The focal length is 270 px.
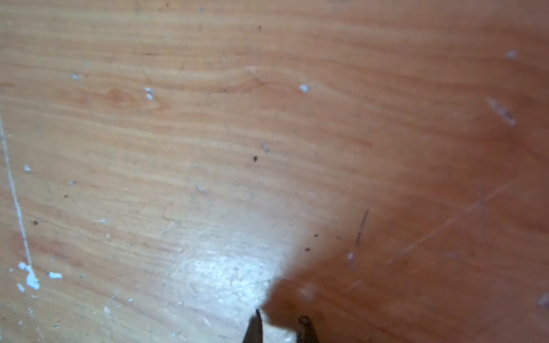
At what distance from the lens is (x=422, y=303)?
8.0 centimetres

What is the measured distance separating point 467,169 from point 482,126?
0.011 meters

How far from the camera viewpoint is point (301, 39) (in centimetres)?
7.9

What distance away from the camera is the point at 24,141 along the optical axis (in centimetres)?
12.9

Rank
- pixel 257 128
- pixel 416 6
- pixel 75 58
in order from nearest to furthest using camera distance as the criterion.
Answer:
pixel 416 6 < pixel 257 128 < pixel 75 58

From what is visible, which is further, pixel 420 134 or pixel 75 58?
pixel 75 58

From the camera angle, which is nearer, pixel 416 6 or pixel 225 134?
pixel 416 6

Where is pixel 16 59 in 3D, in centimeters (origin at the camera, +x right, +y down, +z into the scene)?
(-11.2, -4.5, 12.0)

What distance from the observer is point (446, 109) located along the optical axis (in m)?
0.069

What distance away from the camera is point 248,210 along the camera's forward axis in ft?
0.310

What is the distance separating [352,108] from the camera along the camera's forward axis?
3.04 inches

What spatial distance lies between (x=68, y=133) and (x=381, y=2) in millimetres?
129

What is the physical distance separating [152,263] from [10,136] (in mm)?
92

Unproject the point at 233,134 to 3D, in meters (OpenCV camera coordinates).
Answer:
(-0.014, -0.012, 0.091)

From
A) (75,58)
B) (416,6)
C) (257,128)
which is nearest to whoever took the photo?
(416,6)

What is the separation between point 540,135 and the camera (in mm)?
64

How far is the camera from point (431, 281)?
7.8cm

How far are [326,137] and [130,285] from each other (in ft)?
0.356

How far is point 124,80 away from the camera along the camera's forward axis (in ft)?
0.337

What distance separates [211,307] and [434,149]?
9.7 centimetres

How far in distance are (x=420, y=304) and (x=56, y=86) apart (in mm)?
157

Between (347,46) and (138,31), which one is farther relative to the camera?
(138,31)

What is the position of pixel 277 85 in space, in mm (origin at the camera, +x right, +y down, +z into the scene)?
(1, -25, 83)
